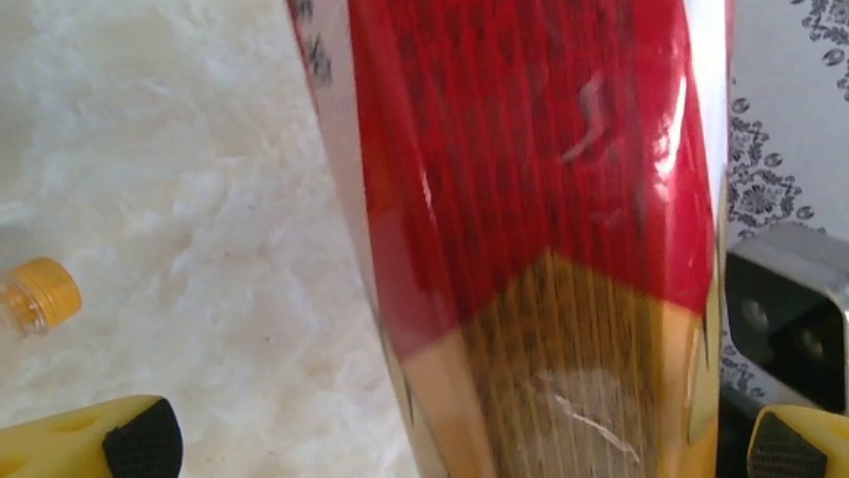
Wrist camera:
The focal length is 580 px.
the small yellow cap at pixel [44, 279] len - 2.8 centimeters.
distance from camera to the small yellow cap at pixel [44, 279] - 23.9 centimeters.
